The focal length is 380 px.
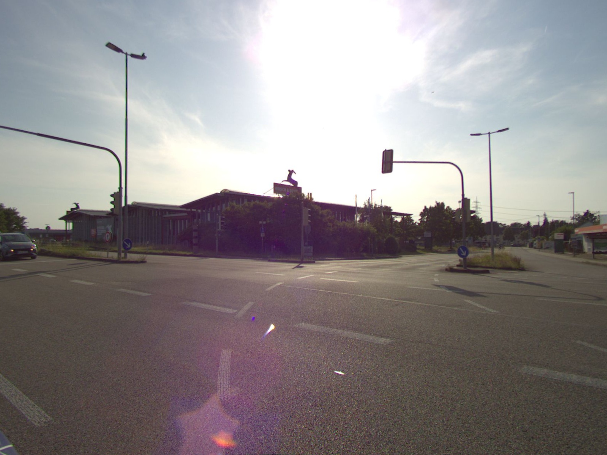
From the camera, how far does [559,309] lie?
23.8 ft

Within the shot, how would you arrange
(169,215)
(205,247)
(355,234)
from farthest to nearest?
(169,215), (355,234), (205,247)

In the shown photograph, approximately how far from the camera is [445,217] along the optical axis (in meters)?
82.4

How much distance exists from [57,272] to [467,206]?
60.5 ft

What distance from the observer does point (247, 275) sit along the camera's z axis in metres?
13.0

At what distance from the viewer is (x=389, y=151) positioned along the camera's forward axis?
21.8m

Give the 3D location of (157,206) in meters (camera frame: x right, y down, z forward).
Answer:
(-29.15, -4.13, 73.40)

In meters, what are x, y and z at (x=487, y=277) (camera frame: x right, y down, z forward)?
(7.15, 1.91, 15.38)

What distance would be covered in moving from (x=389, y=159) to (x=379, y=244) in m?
34.1

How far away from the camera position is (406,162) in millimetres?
20780

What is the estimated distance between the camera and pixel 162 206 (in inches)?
2936

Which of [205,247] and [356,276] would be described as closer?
[356,276]

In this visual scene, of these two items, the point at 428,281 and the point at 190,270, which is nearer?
the point at 428,281

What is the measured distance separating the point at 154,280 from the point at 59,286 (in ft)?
8.30

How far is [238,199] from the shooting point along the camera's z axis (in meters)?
55.3

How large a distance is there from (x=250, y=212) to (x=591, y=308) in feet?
104

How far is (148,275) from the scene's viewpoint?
1274 centimetres

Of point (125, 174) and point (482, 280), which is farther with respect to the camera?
point (125, 174)

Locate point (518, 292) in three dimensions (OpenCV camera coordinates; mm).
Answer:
(5413, 1609, 10053)

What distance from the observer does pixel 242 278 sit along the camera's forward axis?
12111mm

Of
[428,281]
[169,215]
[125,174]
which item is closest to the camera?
[428,281]

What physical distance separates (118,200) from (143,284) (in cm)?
1027

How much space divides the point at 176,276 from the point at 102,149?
979 cm
